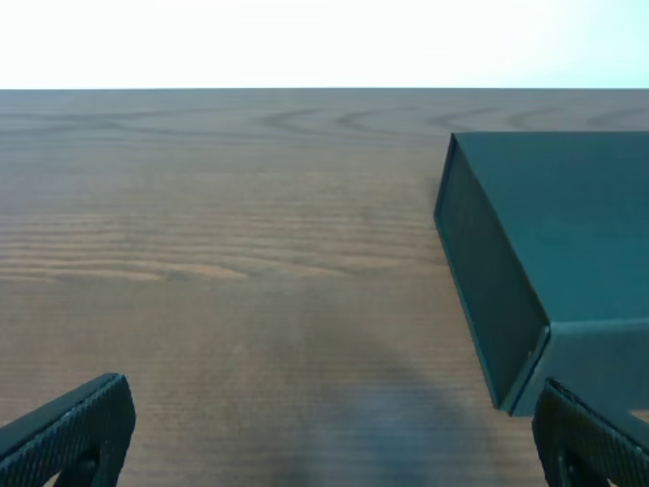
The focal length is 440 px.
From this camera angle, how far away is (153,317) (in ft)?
0.974

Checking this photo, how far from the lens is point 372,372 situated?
0.266 meters

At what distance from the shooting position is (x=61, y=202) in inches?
15.54

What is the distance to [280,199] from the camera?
1.308ft

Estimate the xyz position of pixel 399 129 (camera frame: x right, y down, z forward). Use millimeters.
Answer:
(86, -131, 504)

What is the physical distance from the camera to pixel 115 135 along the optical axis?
48.7 centimetres

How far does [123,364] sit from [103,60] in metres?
0.464

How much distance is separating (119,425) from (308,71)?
22.44 inches

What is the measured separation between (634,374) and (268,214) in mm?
279

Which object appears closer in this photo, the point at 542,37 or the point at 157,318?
the point at 157,318

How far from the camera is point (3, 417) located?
9.60 inches

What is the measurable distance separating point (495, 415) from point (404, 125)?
357mm

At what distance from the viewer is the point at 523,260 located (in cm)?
21.8

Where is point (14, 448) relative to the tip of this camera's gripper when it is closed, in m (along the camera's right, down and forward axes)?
(-0.045, -0.004, -0.032)

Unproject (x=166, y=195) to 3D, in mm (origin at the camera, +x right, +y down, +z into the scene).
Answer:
(-144, -44, 403)

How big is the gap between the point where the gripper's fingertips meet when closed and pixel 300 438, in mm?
157

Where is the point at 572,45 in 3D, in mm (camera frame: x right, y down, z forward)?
(339, -271, 589)

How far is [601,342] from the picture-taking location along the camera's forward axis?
0.199 meters

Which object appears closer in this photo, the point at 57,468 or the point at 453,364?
the point at 57,468

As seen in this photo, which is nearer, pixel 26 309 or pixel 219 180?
pixel 26 309

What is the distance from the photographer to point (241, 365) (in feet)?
0.882

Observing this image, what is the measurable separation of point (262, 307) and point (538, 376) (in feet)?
0.572

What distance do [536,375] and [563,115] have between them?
17.22 inches

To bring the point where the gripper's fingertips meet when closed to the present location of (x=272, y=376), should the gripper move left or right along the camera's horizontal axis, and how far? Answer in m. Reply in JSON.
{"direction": "left", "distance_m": 0.032}

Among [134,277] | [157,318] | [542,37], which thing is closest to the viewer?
[157,318]

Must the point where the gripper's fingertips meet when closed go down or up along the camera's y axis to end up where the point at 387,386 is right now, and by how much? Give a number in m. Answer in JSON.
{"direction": "down", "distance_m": 0.050}

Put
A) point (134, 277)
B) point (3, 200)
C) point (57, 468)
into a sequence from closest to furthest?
point (57, 468) < point (134, 277) < point (3, 200)
